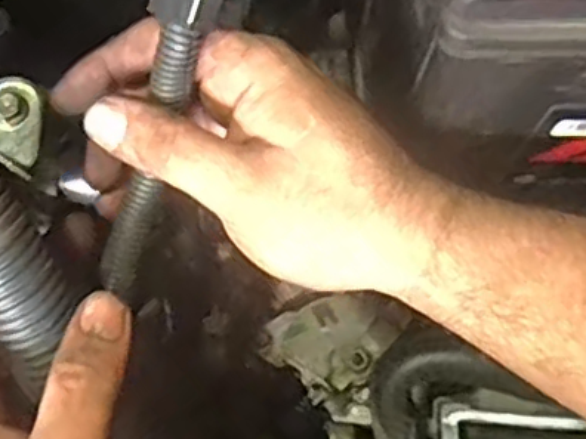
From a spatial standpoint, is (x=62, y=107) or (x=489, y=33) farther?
(x=62, y=107)

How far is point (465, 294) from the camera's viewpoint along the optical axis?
277mm

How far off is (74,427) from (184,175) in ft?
0.275

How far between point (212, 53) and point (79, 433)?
0.128 metres

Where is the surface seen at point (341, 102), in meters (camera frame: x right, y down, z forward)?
(0.016, -0.039, 0.282)

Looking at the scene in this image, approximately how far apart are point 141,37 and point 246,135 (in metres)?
0.051

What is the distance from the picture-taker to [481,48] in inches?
9.79

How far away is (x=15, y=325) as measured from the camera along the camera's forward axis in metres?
0.263

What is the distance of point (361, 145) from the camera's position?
0.274m

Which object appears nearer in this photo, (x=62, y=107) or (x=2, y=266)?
(x=2, y=266)

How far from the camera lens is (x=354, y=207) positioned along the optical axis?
27.0cm

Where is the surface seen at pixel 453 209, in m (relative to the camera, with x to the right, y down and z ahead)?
(0.051, -0.004, 0.278)

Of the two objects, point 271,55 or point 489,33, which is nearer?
point 489,33

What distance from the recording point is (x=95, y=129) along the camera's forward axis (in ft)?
0.896

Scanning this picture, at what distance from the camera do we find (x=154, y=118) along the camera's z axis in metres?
0.270

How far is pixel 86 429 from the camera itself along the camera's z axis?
0.787 feet

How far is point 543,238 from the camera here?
275 mm

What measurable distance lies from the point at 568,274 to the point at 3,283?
0.573ft

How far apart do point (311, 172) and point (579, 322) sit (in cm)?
9.1

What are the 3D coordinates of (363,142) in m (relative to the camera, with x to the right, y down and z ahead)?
(0.022, -0.025, 0.274)

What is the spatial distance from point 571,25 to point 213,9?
106 mm
